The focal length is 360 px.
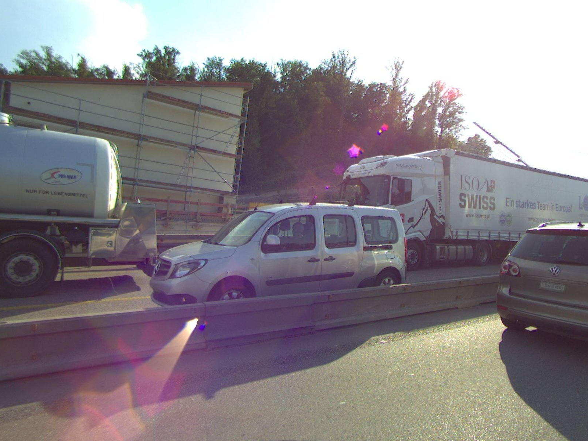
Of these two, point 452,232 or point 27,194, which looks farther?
point 452,232

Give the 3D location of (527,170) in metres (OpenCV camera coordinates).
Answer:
(10.13, -2.07, 15.82)

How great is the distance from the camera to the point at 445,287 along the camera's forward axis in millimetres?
6648

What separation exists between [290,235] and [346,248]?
1.26 m

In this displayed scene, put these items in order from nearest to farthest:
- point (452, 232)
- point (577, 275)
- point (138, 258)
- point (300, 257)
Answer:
point (577, 275)
point (300, 257)
point (138, 258)
point (452, 232)

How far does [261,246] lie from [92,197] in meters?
4.08

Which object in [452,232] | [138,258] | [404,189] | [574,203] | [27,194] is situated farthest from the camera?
[574,203]

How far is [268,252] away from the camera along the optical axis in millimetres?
5349

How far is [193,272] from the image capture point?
5101 mm

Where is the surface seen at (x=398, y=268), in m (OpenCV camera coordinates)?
(2.01, 0.90, 7.00)

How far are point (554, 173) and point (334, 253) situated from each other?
16.4 m

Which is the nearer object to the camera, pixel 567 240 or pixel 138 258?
pixel 567 240

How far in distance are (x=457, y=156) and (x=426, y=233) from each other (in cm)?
316

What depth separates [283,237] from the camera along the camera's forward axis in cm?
543

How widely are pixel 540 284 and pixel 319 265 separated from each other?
2.97 m

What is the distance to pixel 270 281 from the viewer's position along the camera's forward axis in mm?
5411

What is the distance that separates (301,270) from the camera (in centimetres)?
567

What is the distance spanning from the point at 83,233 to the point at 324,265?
5571 millimetres

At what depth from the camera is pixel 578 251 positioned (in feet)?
13.6

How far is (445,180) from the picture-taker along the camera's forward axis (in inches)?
500

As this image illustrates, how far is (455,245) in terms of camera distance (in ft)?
42.5

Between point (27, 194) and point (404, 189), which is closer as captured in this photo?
point (27, 194)

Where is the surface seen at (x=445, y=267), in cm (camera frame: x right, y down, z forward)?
(504, 150, 1206)
